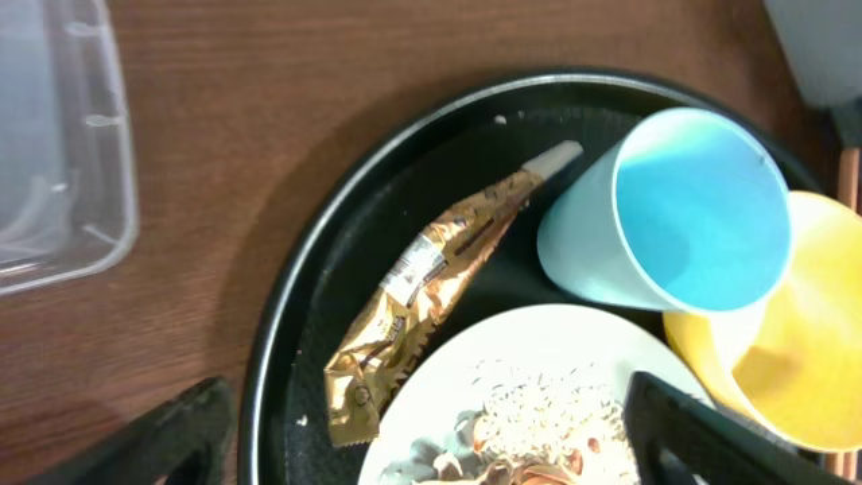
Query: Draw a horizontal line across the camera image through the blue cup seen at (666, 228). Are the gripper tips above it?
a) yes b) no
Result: b
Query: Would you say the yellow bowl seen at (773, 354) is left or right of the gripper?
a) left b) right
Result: b
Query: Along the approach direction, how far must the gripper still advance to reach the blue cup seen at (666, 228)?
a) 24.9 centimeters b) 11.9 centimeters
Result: b
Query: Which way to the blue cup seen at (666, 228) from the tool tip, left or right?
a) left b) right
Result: b
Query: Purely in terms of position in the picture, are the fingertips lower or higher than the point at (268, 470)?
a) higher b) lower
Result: a
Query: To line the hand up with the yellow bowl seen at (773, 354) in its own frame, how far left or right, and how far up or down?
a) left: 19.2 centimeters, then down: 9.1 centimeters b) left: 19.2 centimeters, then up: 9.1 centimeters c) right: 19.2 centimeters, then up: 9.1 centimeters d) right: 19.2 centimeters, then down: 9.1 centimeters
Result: d
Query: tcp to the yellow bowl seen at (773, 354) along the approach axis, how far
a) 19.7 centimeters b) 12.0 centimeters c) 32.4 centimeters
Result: b
